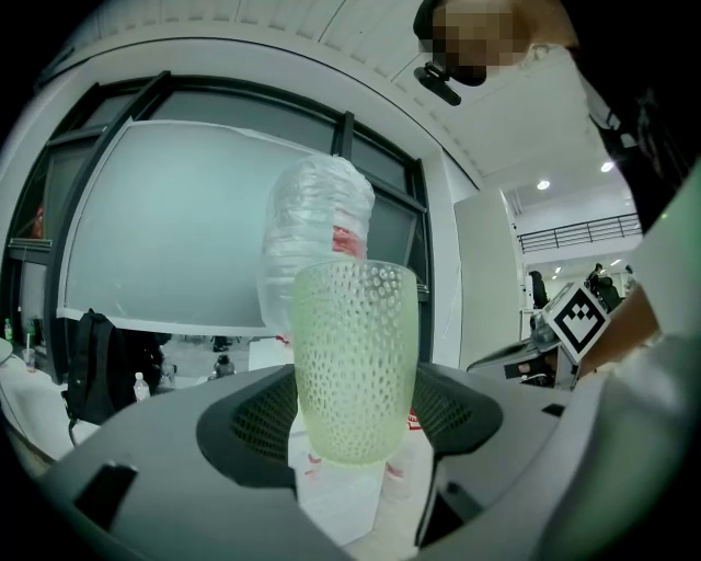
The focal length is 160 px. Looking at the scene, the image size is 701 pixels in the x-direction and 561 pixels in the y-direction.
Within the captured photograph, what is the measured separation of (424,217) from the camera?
4.672ft

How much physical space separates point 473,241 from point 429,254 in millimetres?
386

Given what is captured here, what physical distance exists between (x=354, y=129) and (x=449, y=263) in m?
1.474

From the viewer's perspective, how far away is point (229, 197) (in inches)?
27.64

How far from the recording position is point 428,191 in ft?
4.721

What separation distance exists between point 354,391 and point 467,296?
1.338 metres

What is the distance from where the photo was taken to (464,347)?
1.045 m

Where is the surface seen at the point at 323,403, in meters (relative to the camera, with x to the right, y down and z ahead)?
(-0.014, 0.060, 0.068)

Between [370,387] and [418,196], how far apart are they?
1.832 metres

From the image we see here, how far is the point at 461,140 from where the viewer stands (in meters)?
1.421

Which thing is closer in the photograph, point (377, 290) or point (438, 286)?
point (377, 290)

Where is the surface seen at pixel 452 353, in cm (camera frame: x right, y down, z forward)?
(77.4, 56.6, 110.1)

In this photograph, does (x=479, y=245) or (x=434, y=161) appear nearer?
(x=479, y=245)

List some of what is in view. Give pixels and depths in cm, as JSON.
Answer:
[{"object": "pale green dimpled cup", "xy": [353, 363], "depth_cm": 6.7}]

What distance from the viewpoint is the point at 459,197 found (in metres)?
1.366

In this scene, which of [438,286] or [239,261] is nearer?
[239,261]

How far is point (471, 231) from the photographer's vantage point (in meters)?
1.090

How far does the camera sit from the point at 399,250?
1.433 meters
